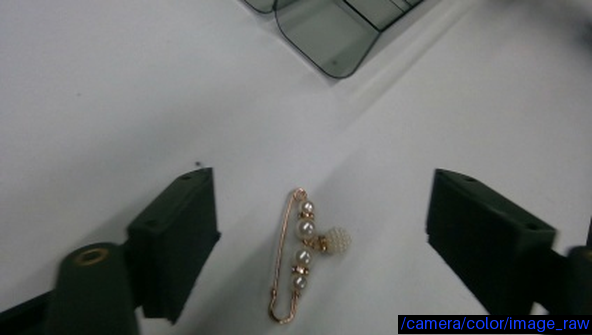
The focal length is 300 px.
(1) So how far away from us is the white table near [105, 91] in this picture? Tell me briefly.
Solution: Depth: 140 mm.
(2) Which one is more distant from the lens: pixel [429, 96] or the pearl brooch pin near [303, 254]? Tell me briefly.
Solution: pixel [429, 96]
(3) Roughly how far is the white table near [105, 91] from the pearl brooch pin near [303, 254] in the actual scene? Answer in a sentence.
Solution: It's about 118 mm.
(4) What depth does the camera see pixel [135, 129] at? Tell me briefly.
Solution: Estimated at 137 mm.
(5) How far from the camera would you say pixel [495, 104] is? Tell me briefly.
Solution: Looks like 226 mm.
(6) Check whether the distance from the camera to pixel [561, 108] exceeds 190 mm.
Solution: Yes.
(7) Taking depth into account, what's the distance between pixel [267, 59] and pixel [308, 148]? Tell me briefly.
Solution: Around 60 mm, point to point.
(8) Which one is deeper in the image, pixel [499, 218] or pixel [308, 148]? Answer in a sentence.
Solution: That would be pixel [308, 148].
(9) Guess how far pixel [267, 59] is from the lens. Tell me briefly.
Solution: 176 mm or so.
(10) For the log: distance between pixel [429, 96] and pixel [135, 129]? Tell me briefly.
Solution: ~181 mm
